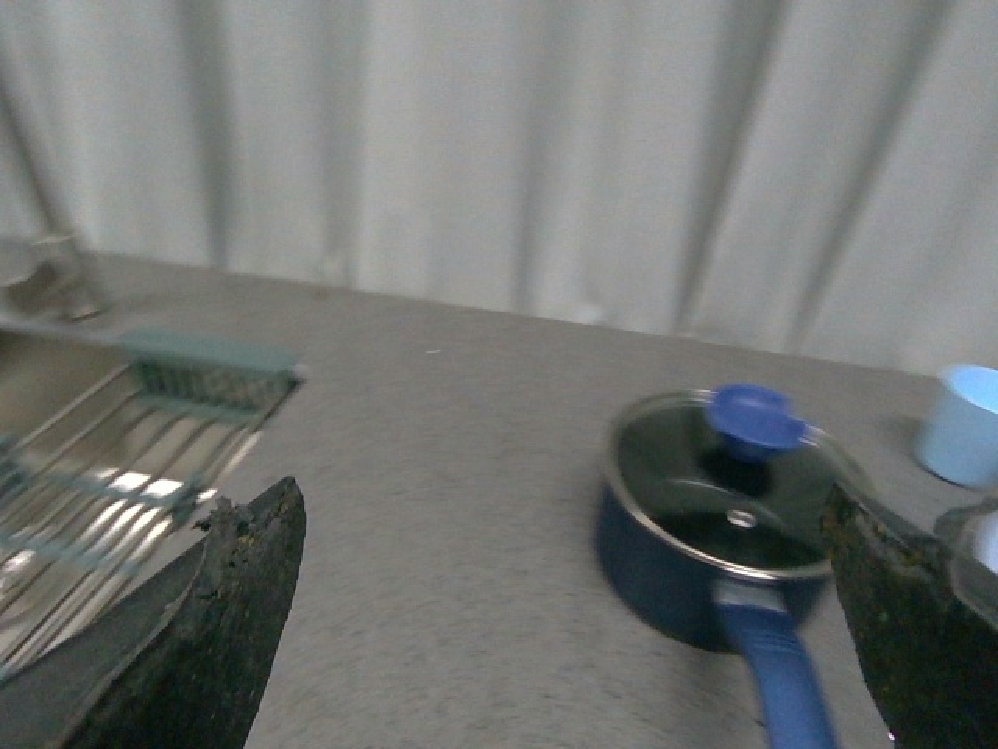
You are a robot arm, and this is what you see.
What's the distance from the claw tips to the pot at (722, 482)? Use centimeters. About 32.7 cm straight-line.
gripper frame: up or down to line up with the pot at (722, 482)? Move the gripper down.
